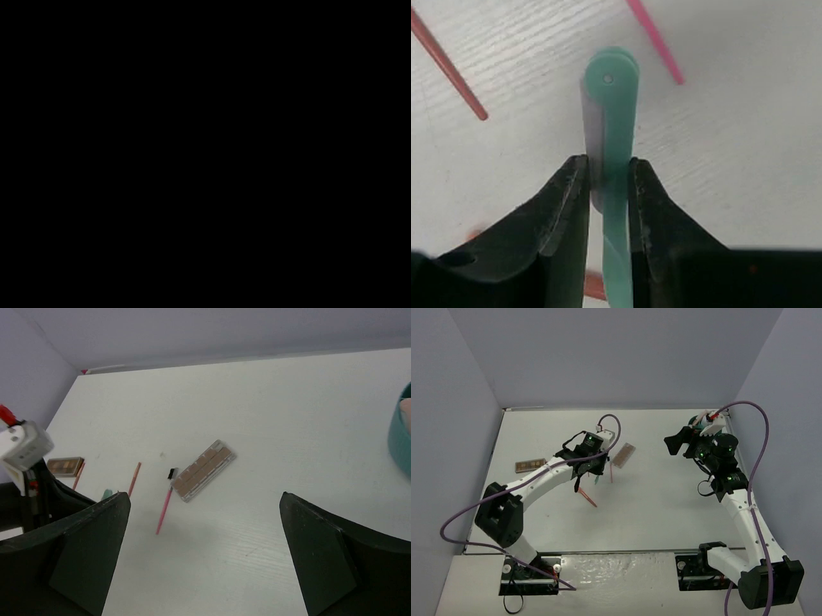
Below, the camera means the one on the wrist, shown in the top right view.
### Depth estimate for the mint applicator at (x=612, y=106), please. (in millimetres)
130

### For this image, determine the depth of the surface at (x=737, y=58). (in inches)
9.6

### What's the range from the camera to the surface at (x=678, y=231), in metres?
0.089

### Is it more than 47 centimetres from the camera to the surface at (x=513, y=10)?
Nope

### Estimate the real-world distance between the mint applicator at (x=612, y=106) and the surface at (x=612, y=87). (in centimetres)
0.5

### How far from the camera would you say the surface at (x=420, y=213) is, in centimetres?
26.2

